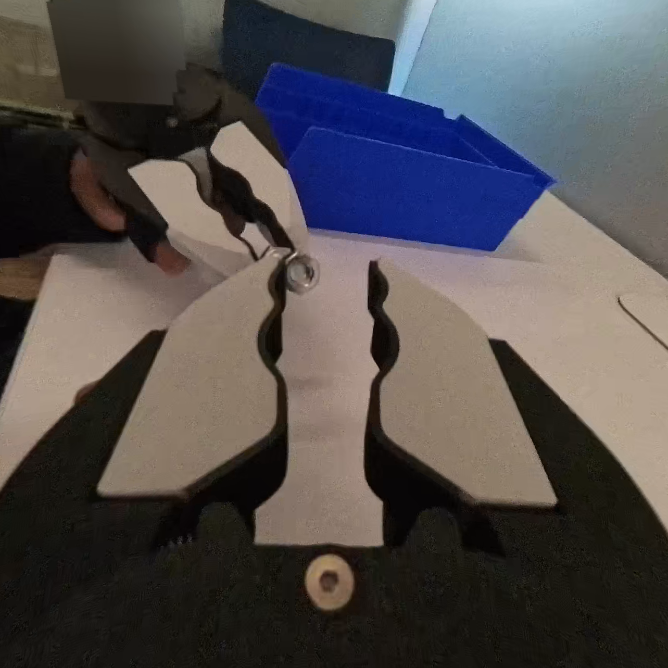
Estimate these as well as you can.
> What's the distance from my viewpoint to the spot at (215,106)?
Its depth is about 21.6cm.
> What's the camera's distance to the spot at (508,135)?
Close to 88.9cm.
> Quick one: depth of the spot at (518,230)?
58.2cm or so.
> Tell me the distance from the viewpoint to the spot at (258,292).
Roughly 10.3cm.
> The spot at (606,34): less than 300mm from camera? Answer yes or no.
No.
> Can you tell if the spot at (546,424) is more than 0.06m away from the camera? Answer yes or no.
Yes.
